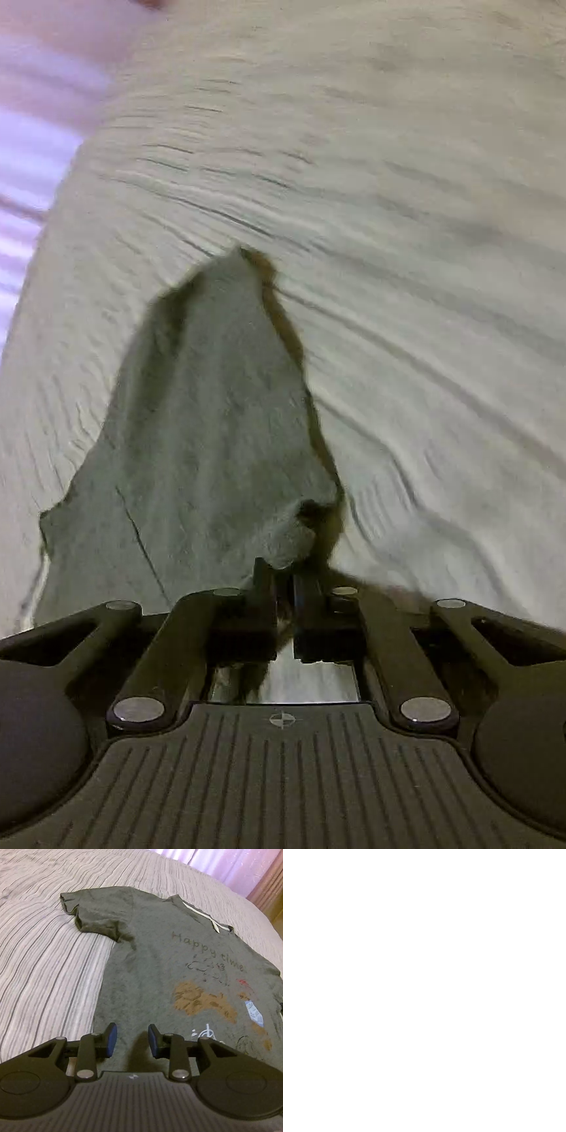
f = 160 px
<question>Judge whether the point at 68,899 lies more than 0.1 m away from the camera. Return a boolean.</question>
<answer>true</answer>
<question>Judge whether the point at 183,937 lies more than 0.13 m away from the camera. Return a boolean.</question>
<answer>true</answer>
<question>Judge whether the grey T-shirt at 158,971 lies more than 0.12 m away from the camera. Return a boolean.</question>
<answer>true</answer>
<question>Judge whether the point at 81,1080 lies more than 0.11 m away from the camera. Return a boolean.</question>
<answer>false</answer>
